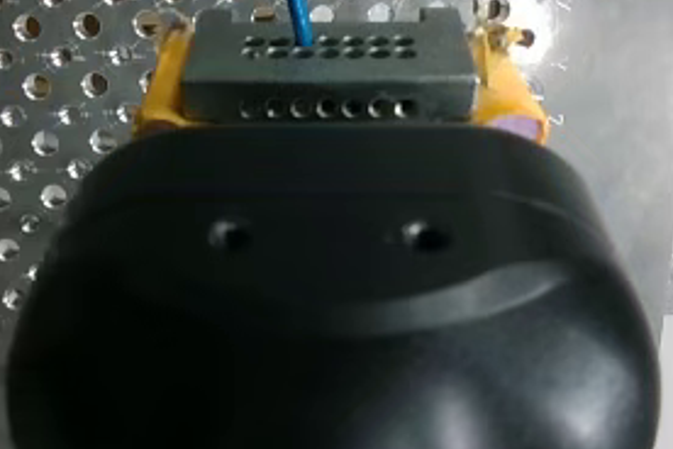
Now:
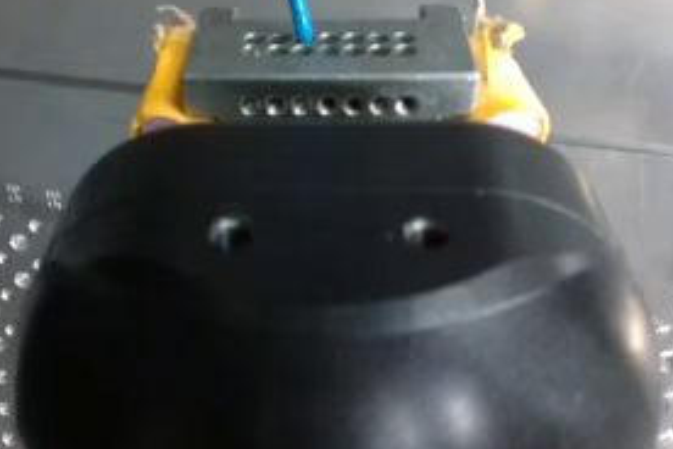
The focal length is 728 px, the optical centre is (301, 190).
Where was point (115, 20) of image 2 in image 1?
out of view
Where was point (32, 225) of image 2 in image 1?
out of view
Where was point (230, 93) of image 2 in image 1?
moved
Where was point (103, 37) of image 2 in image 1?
out of view
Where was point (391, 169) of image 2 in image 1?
on the gripper
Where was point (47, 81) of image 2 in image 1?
out of view
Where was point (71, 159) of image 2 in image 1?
out of view
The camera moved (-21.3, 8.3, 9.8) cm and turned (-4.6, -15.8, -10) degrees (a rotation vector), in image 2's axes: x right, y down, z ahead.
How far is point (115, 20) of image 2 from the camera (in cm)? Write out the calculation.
Match in image 1: out of view, so can't triangulate
Depth by eye: about 28.8 cm
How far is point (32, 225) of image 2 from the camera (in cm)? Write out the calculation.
Match in image 1: out of view, so can't triangulate
Depth by eye: about 33.7 cm
